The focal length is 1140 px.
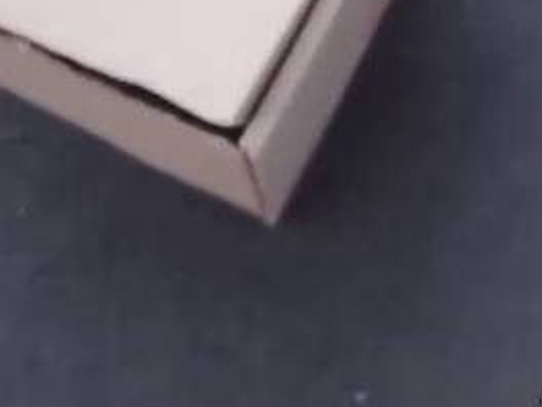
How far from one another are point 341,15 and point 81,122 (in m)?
0.112

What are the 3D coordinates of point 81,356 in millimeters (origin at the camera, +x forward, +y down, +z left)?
(395, 55, 67)

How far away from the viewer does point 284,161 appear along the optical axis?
360 mm

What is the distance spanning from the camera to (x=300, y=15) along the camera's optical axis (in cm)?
31.6

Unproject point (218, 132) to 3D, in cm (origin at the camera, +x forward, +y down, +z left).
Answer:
(32.0, -2.0, 1.5)

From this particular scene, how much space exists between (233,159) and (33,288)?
4.35 inches

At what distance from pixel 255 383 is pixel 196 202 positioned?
6.8cm

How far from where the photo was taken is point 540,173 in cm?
39.9

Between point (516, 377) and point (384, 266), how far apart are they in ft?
0.204

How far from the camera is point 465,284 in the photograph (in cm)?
39.2

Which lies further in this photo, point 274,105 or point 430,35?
point 430,35

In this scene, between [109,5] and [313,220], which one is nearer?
[109,5]

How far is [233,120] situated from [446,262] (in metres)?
0.120

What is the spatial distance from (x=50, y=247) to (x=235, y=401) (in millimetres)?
87

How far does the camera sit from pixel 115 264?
1.319 feet

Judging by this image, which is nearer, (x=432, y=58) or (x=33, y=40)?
(x=33, y=40)

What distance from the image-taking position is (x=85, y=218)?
0.407 meters

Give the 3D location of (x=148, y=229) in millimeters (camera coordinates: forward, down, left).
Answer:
(404, 9, 44)

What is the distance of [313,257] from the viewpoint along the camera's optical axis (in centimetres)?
39.8

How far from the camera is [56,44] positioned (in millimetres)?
320

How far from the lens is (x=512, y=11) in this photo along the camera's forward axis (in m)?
0.414
